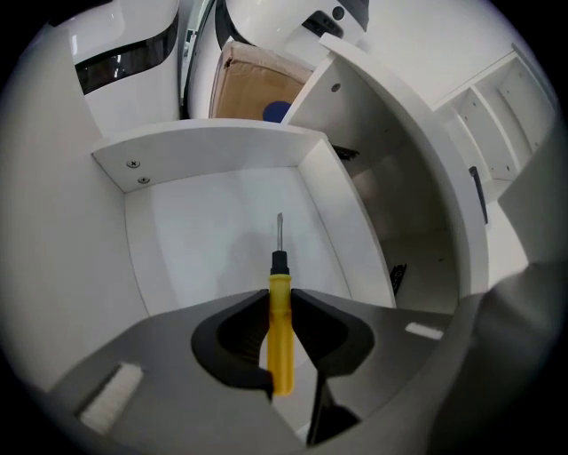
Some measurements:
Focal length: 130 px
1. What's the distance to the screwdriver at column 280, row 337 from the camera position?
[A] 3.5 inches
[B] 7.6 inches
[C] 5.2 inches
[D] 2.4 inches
[A] 3.5 inches
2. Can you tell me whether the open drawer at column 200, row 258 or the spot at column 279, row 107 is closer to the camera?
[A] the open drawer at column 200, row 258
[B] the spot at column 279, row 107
[A] the open drawer at column 200, row 258
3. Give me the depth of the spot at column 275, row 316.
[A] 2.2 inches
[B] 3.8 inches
[B] 3.8 inches
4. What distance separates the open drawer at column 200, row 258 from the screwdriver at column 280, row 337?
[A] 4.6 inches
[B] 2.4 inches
[A] 4.6 inches
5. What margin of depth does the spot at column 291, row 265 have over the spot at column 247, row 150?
1.0 inches
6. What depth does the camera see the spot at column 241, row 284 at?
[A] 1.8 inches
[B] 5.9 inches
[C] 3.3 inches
[B] 5.9 inches
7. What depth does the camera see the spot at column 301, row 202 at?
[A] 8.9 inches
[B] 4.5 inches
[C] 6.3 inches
[A] 8.9 inches
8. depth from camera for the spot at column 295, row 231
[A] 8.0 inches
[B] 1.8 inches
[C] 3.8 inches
[A] 8.0 inches
